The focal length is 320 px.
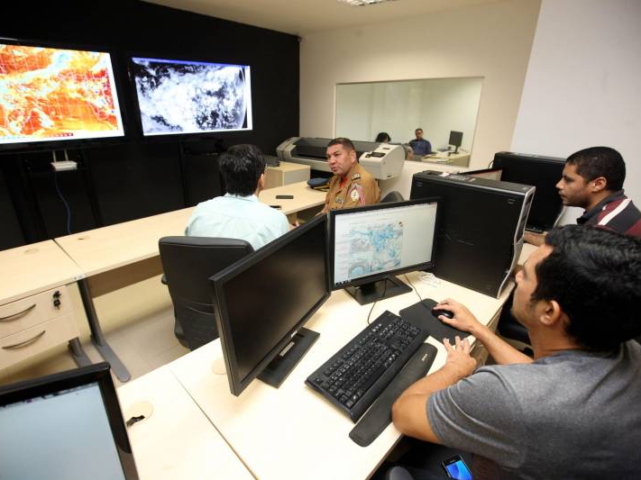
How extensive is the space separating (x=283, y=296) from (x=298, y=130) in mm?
4850

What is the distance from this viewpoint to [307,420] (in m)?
0.87

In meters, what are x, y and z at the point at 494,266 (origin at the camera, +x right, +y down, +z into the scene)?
(0.77, 0.12, 1.46)

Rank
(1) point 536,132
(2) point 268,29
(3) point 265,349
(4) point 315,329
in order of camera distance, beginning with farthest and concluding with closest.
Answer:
(2) point 268,29 > (1) point 536,132 > (4) point 315,329 > (3) point 265,349

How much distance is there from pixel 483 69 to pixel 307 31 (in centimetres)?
257

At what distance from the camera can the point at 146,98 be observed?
3165mm

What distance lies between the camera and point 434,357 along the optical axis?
1102 mm

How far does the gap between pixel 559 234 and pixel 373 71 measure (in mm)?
4174

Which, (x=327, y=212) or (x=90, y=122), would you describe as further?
(x=90, y=122)

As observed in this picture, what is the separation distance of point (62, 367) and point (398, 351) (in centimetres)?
214

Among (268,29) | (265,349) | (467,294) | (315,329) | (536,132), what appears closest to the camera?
(265,349)

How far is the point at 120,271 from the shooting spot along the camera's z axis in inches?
93.7

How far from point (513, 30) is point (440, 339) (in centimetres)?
354

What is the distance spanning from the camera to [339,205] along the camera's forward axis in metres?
2.67

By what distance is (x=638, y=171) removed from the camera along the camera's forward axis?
2.14m

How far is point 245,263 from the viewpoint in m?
0.80

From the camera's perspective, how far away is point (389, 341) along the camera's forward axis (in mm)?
1126

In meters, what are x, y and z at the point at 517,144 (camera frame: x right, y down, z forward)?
(1.48, -0.72, 2.50)

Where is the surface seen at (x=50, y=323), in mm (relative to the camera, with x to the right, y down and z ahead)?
(-1406, 438, 1616)

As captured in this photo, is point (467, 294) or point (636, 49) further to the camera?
point (636, 49)

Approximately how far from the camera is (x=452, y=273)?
1597 millimetres

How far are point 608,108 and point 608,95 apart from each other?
77mm
